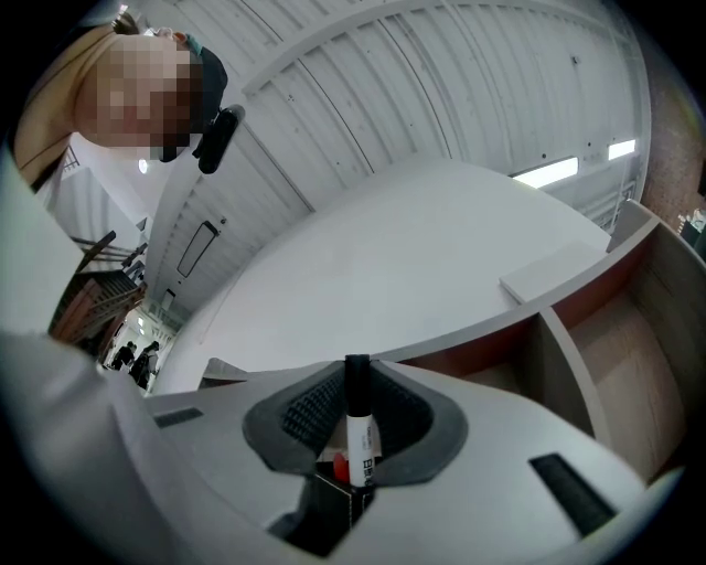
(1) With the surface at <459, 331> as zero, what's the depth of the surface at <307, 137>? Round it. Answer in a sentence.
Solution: Relative to the surface at <459, 331>, the surface at <307, 137> is further back by 1.0m.
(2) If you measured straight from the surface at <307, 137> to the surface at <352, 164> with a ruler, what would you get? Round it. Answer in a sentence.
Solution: The distance separating the surface at <307, 137> and the surface at <352, 164> is roughly 0.5m.
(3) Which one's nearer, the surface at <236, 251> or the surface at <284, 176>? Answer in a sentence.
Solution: Weighing the surface at <236, 251> against the surface at <284, 176> for camera distance, the nearer is the surface at <284, 176>.
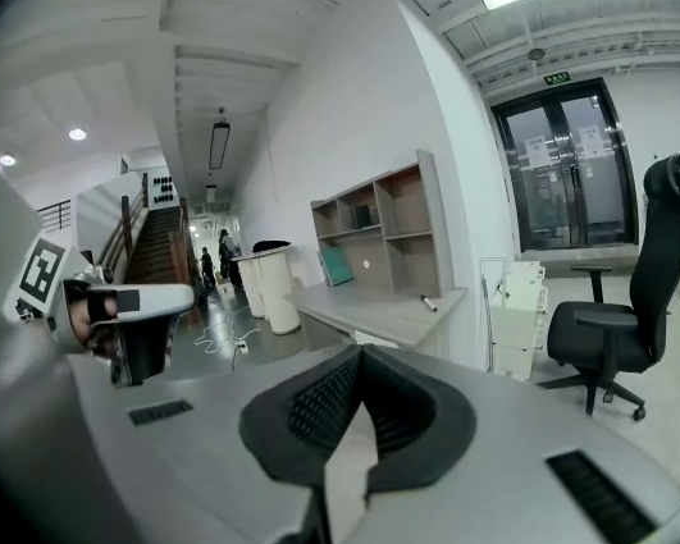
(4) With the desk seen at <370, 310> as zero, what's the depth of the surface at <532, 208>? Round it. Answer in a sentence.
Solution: Relative to the desk seen at <370, 310>, the surface at <532, 208> is further back by 1.1m.
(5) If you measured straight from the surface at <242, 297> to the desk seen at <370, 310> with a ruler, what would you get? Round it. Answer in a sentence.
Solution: The distance separating the surface at <242, 297> and the desk seen at <370, 310> is roughly 3.1m.
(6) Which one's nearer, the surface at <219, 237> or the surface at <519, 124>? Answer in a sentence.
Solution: Weighing the surface at <219, 237> against the surface at <519, 124> for camera distance, the nearer is the surface at <519, 124>.
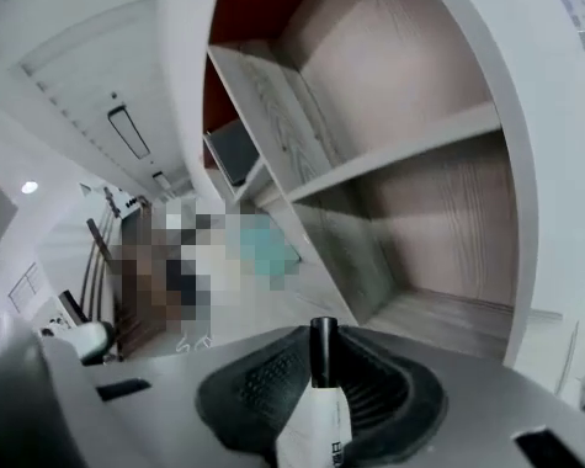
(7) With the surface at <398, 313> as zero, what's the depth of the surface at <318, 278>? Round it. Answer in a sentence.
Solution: Relative to the surface at <398, 313>, the surface at <318, 278> is further back by 0.3m.
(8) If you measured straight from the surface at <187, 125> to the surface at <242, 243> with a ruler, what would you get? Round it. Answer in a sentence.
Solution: The distance separating the surface at <187, 125> and the surface at <242, 243> is roughly 1.2m.
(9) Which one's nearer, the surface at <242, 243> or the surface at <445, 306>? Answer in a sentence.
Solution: Weighing the surface at <242, 243> against the surface at <445, 306> for camera distance, the nearer is the surface at <445, 306>.
